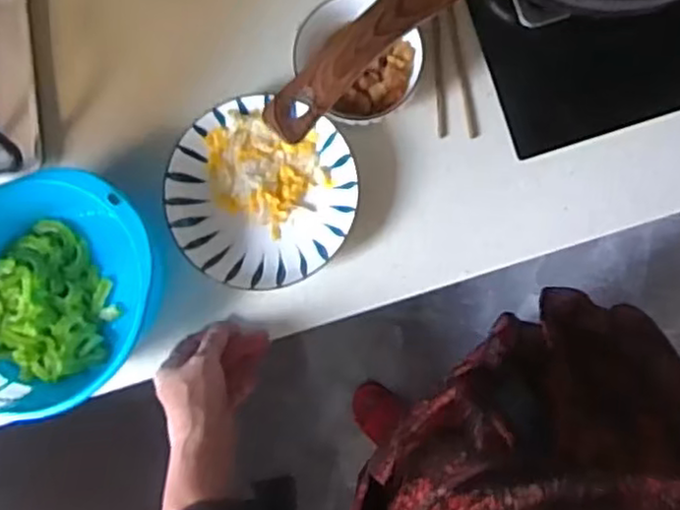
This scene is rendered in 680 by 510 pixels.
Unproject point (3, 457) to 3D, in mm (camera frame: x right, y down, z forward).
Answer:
(-361, 218, 821)

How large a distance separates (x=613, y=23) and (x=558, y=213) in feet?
0.617

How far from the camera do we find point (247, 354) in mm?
687

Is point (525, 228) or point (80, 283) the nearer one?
point (525, 228)

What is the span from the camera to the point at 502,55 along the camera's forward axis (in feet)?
2.105

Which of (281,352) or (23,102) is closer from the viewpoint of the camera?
(23,102)

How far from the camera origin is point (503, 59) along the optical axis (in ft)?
2.104

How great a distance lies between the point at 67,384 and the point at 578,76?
1.853ft

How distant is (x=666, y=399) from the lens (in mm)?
651

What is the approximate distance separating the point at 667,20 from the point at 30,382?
27.40 inches

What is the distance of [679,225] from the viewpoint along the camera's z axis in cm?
133.5

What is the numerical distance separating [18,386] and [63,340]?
0.065 meters

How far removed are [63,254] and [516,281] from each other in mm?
1001

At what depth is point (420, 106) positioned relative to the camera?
66.2 centimetres

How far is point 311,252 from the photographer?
663mm

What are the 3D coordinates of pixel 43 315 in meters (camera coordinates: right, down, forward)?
(-0.273, 0.054, 0.691)

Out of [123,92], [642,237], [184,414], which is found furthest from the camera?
[642,237]

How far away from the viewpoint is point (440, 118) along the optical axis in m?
0.656

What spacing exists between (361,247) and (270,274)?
0.092m

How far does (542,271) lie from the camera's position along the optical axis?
1458mm

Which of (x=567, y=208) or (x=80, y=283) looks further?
(x=80, y=283)

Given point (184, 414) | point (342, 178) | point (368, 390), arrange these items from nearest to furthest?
point (184, 414) < point (342, 178) < point (368, 390)

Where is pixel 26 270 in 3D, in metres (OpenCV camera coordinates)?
(-0.290, 0.012, 0.690)
